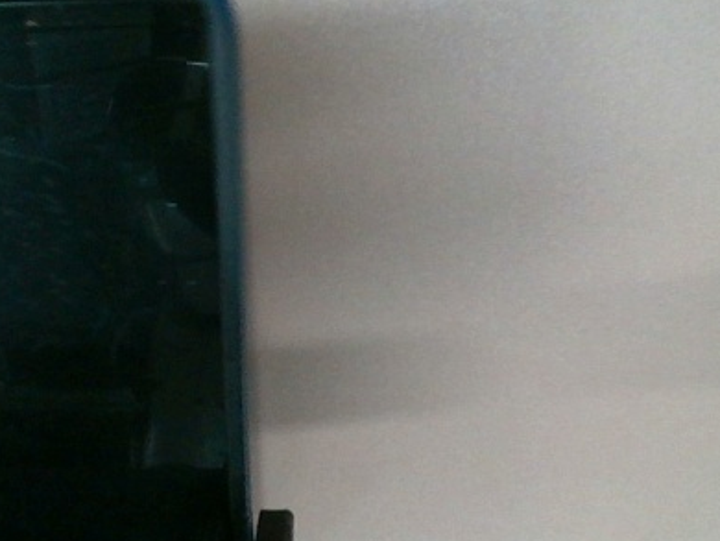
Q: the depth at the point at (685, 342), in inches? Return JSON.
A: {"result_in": 10}
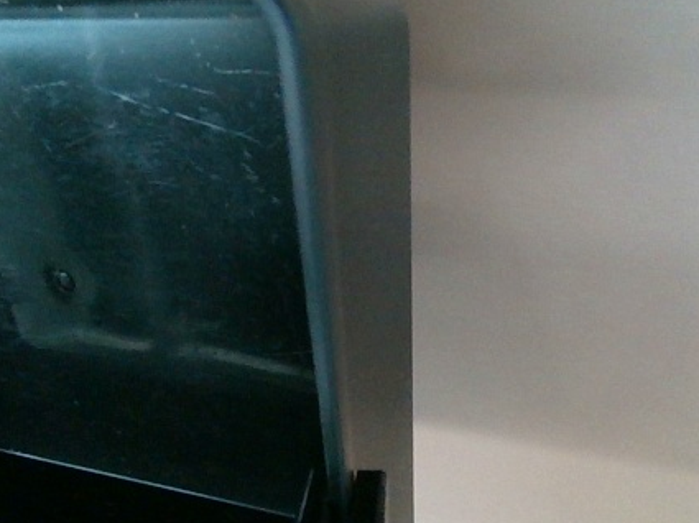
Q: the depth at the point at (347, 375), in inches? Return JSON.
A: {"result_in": 5}
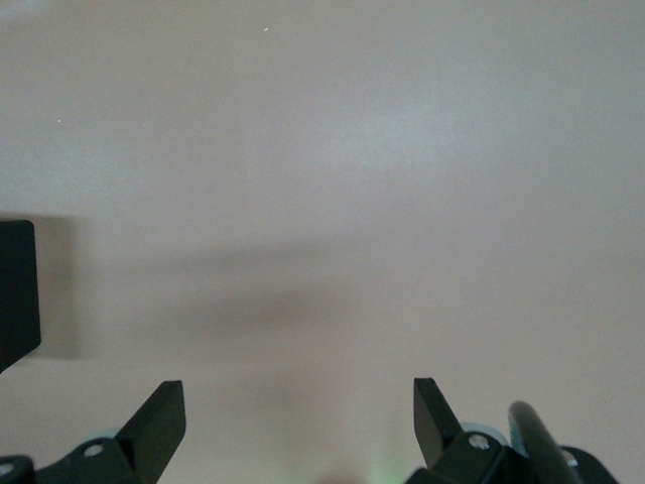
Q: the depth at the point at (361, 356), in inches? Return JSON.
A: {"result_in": 26}
